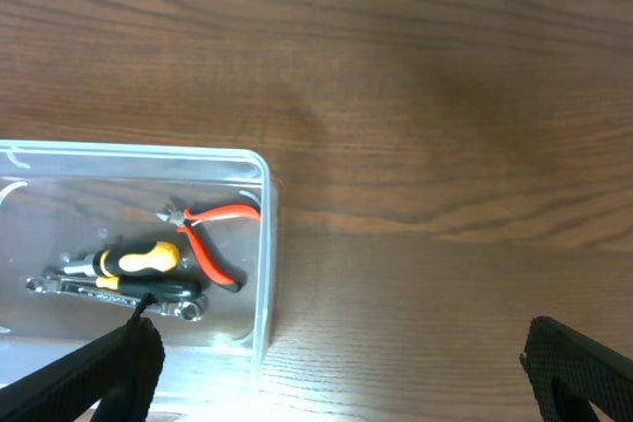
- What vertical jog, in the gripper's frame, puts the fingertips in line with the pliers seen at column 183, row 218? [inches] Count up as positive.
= -3.5
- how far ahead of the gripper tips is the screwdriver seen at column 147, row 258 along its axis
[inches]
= 8.6
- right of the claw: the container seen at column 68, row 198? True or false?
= False.
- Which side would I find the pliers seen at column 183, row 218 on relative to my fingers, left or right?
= left
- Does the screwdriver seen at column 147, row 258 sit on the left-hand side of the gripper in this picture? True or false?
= True.
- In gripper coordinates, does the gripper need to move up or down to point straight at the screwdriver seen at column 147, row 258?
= down
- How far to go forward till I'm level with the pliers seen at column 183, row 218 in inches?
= 10.1
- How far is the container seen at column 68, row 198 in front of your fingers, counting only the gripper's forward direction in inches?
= 10.7
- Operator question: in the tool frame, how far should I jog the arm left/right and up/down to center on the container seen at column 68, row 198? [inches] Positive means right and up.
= -10.7, -2.9
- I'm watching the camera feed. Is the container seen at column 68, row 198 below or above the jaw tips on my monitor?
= Above.
